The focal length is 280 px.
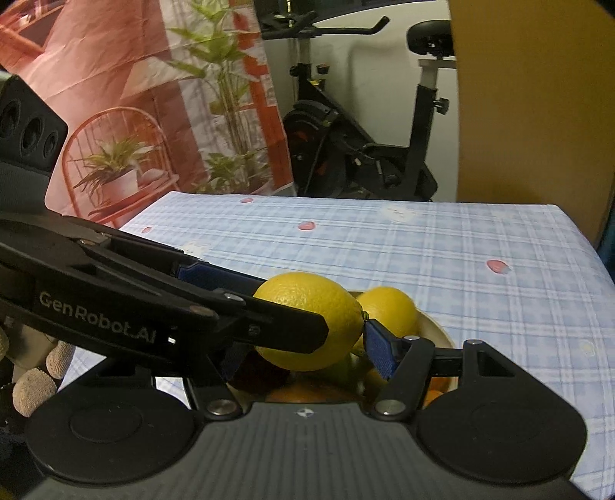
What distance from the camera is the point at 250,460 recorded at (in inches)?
1.60

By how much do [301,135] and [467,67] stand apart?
962mm

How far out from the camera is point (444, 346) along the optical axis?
18.5 cm

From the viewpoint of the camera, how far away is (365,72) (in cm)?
112.8

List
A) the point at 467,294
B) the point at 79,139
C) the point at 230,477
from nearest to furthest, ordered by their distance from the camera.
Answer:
the point at 230,477, the point at 467,294, the point at 79,139

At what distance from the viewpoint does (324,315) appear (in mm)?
130

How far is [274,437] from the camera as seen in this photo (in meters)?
0.048

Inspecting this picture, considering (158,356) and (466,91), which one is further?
(466,91)

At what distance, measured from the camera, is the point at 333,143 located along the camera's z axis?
1129 mm

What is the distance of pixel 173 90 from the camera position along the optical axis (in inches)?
32.97

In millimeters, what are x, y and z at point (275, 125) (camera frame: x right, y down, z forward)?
(-130, -547, 1152)

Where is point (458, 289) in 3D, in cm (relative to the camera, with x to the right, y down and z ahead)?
(15.9, 3.8, 26.7)

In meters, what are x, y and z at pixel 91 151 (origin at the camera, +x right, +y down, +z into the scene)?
(-0.728, -0.342, 0.731)

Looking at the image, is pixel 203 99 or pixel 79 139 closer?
pixel 79 139

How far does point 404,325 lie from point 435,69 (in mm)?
810

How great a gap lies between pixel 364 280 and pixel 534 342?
0.632 ft

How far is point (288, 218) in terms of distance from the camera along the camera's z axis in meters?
0.454

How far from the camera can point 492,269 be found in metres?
0.276

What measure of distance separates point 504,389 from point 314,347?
0.078 metres

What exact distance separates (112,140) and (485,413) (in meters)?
1.092

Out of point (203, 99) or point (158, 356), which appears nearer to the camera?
point (158, 356)

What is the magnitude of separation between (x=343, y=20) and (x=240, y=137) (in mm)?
767

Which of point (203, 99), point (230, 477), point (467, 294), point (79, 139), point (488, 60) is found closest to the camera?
point (230, 477)
